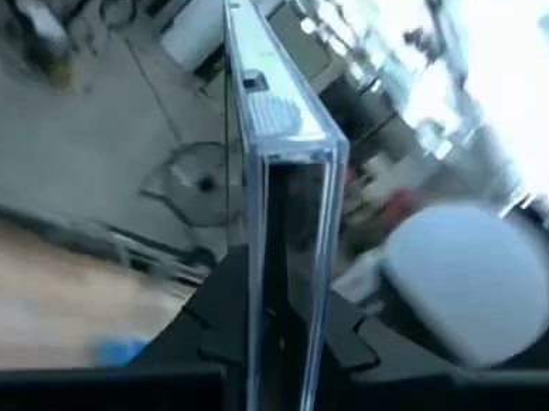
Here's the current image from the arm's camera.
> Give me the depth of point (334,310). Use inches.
It's roughly 3.1in from the lens.
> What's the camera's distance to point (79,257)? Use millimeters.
Roughly 540mm from the viewpoint.
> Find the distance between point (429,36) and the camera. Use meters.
Approximately 3.244m.
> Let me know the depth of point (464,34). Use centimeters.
It's roughly 323.2cm from the lens.
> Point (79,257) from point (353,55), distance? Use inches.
I'd say 120.5in.
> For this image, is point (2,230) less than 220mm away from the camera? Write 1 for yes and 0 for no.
0
